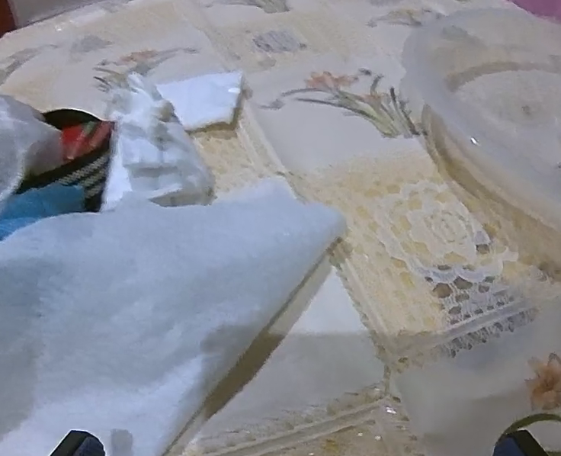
Operator: What's the range from the camera to the spot at [179, 291]? Measure in mm.
Robot: 136
Operator: What's the range from the camera to the spot at [177, 219]? Measure in mm.
Robot: 157
Operator: What's the range from the camera to the spot at [203, 285]? Measure in mm.
Robot: 139
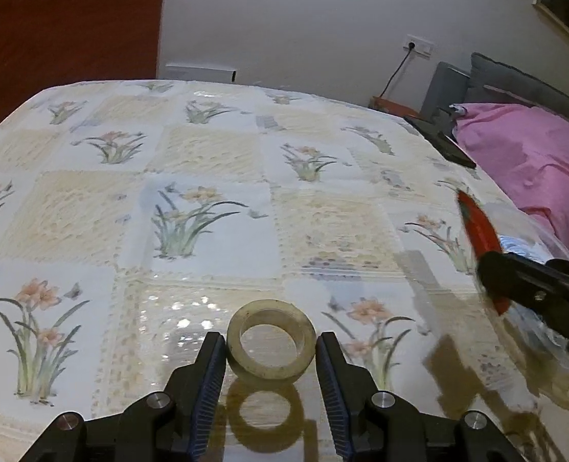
Operator: What's the range from the camera to the spot at [415, 234]? Measure in mm.
Robot: 276
Operator: What's the range from the camera to the spot at [331, 369]? Measure in mm.
Robot: 94
Operator: What's the range from the camera to the spot at [370, 437]? Measure in mm.
Robot: 66
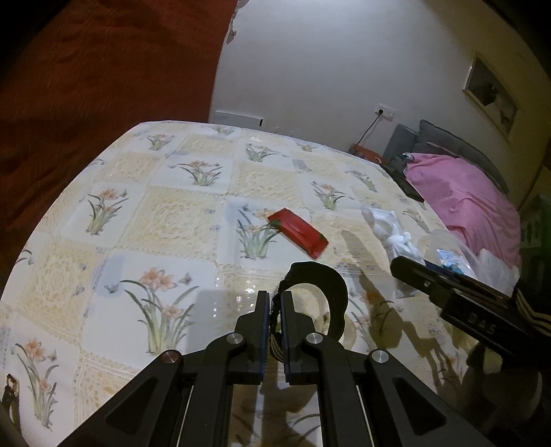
Operator: What's the range from the camera to the spot at [221, 140]? Measure in mm.
Robot: 371
Operator: What's the range from the camera to the spot at [134, 312]? Measure in mm.
Robot: 134
Operator: What's the range from the camera to the spot at [205, 259]? Measure in mm.
Robot: 188
